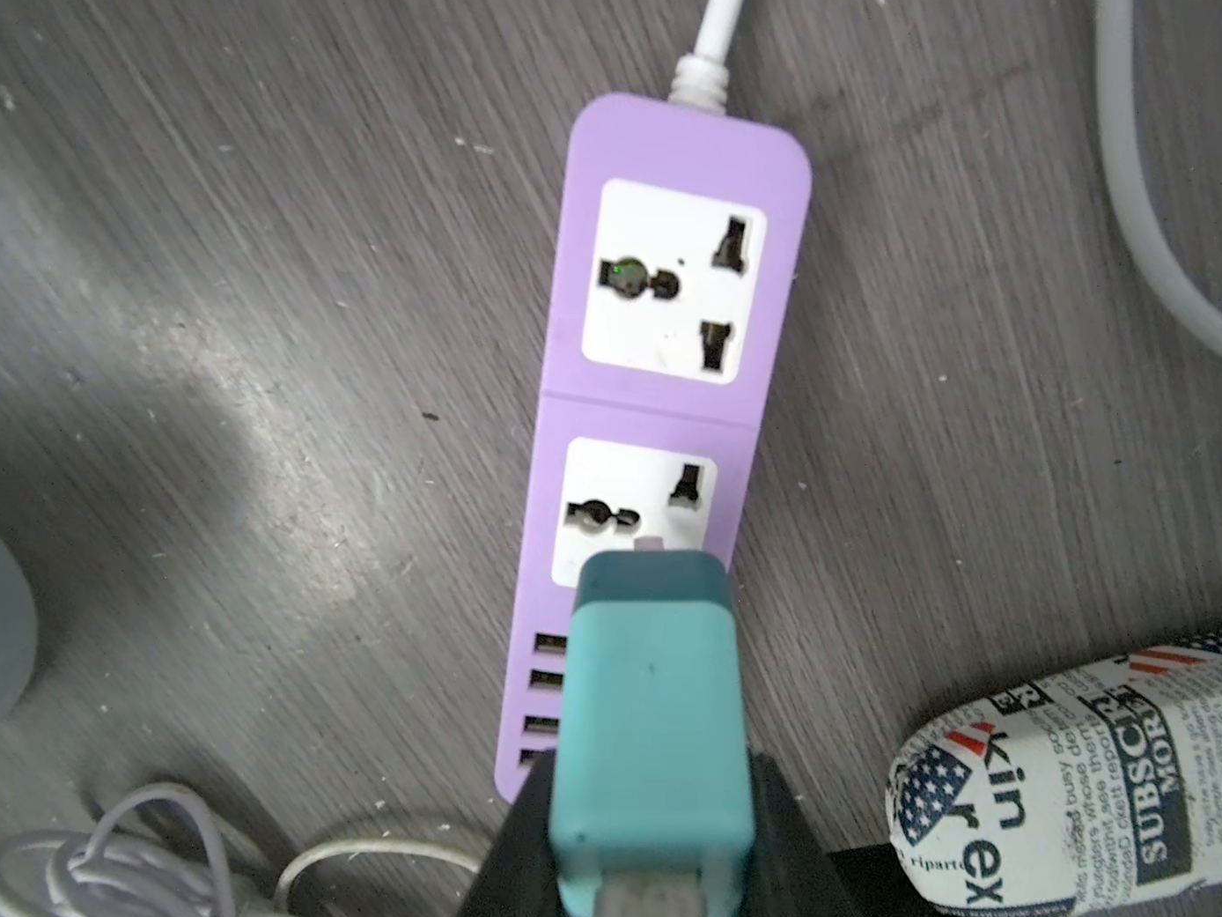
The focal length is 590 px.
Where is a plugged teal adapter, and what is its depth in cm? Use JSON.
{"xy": [651, 808], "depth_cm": 7.9}
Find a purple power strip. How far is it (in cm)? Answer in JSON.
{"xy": [645, 144], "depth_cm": 11.2}
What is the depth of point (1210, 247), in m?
0.16
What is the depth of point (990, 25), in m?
0.14
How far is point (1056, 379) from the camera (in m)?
0.16
